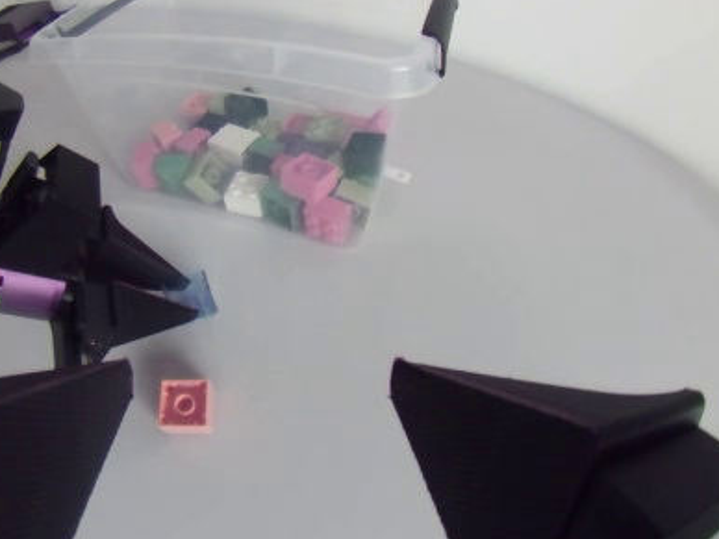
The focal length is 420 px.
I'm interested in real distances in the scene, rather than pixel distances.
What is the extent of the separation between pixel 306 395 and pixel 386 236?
0.15 meters

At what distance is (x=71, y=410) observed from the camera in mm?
63

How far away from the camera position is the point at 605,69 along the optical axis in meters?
0.45

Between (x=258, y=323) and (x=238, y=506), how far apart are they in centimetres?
12.9

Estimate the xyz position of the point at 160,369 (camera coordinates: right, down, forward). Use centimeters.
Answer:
(-13.6, 7.1, 26.4)

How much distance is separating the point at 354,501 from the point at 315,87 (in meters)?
0.23

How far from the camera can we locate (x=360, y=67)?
0.17 meters

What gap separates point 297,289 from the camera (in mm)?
311

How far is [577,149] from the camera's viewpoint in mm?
447

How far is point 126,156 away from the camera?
31.2 centimetres

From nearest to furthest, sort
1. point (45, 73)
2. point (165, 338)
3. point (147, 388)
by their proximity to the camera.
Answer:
point (147, 388) → point (165, 338) → point (45, 73)

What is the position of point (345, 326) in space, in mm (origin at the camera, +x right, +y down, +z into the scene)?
(-9, 41, 298)

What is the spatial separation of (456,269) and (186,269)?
0.21 metres

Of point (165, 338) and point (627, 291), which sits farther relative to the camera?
point (627, 291)

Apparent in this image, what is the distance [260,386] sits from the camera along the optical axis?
0.27 metres

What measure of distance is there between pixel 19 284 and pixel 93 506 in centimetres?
15.7

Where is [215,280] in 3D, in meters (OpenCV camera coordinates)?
(-0.109, 0.009, 0.308)

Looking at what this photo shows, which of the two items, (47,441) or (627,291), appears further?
(627,291)

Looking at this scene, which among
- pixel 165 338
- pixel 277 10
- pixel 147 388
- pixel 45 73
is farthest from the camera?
pixel 45 73

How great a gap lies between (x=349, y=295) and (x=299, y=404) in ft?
0.29

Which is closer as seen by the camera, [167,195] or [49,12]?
[167,195]

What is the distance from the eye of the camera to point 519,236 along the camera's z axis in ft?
1.18

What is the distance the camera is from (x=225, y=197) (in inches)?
12.86
